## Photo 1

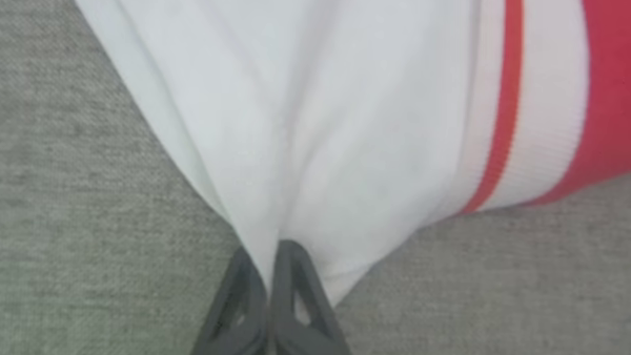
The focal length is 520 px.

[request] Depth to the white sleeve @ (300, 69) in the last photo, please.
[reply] Close to 10.7 cm.
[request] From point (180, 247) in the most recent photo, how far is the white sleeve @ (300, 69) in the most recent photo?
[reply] 4.3 cm or so.
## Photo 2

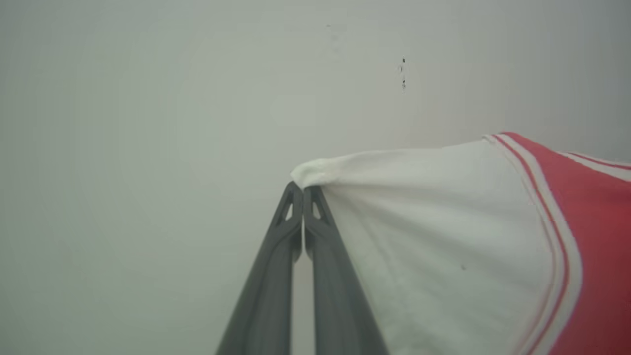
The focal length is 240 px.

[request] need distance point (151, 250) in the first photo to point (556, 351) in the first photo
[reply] Around 8.6 cm.
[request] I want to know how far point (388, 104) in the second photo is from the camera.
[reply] 56.0 cm.
